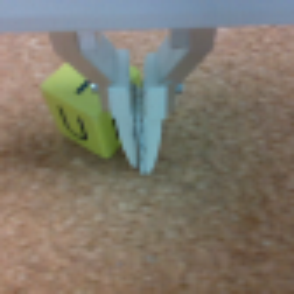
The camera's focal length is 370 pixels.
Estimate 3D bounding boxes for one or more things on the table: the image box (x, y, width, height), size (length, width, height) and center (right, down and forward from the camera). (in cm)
- yellow letter cube: [42, 63, 77, 95]; [3.3, 1.6, 4.0]; [-2.9, -1.3, 17.7] cm

